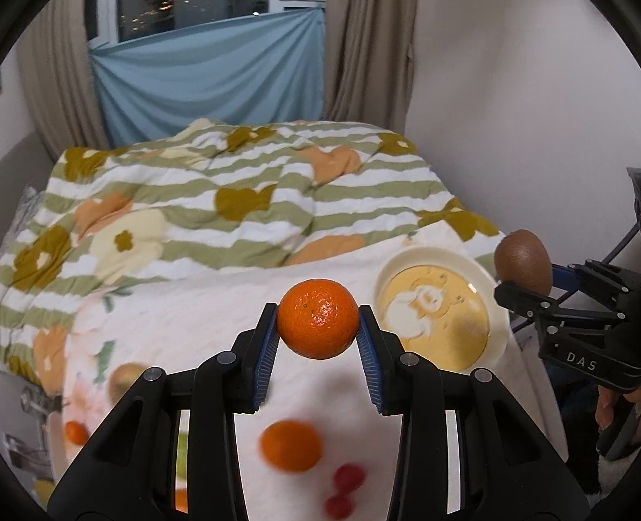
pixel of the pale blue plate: Not in view
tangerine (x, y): 317,318
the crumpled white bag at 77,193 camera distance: No crumpled white bag visible
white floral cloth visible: Yes
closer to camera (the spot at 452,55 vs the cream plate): The cream plate
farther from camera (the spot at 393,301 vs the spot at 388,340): The spot at 393,301
